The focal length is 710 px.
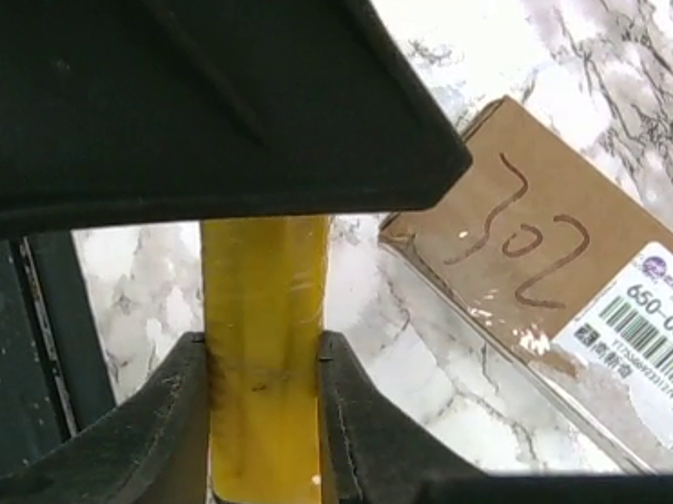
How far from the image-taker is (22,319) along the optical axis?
0.382 metres

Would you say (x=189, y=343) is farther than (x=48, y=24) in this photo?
Yes

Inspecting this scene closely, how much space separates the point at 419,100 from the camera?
0.359ft

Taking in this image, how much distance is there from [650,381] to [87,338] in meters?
0.273

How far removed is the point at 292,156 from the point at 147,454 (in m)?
0.045

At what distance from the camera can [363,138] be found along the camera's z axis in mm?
107

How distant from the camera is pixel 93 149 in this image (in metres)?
0.091

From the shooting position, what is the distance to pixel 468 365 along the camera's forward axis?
34.2cm

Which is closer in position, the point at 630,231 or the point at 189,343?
the point at 189,343

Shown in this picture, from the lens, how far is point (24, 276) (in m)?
0.386

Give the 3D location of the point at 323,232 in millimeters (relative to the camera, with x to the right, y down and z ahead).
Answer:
(-2, -3, 130)

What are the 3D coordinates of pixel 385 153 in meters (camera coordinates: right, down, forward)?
(0.007, -0.015, 0.109)

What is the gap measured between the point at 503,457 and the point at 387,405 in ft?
0.846

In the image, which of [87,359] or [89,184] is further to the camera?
[87,359]

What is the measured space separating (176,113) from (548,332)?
0.671 feet

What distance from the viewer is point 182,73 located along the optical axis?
9.3cm

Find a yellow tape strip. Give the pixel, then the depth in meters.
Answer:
(265, 272), 0.127 meters

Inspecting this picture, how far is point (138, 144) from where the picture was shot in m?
0.093
